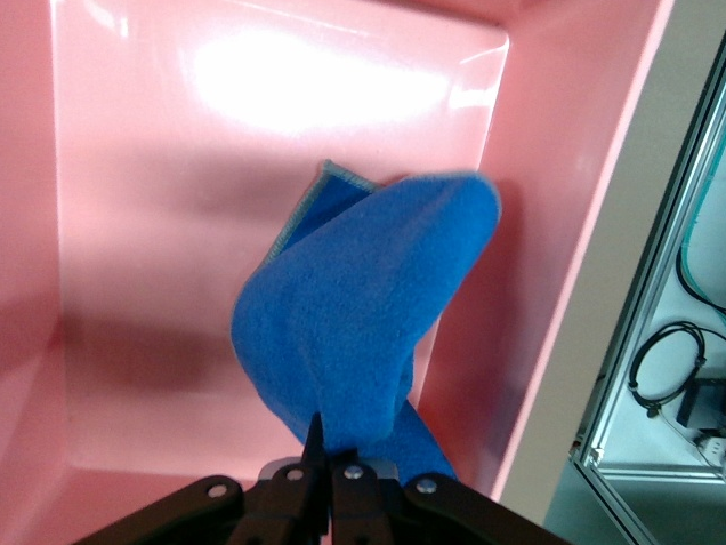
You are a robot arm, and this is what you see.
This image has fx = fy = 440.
Prompt: how far away is the cloth at (x=363, y=309) from the camera in this shot
(in cm)
Response: 15cm

Prompt: how far away is point (x=537, y=438) from the camera in this shot
(in cm)
Response: 32cm

Prompt: how far away is point (x=274, y=178) from the camera in this shot
(in cm)
Response: 24cm

Prompt: how far away is point (x=338, y=270) from the camera in this shot
(in cm)
Response: 17cm

